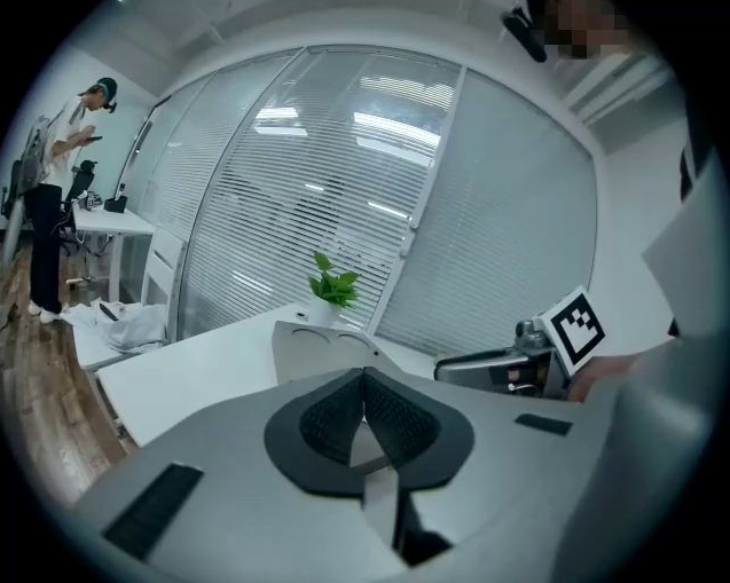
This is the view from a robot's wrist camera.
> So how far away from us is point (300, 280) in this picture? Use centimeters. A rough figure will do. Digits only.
66
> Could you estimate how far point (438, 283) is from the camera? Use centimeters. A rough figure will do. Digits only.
63
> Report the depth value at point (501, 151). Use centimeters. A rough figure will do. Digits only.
54
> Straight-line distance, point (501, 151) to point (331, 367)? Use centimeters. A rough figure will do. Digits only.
107
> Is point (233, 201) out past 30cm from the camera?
Yes.
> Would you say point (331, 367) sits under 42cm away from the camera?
Yes.
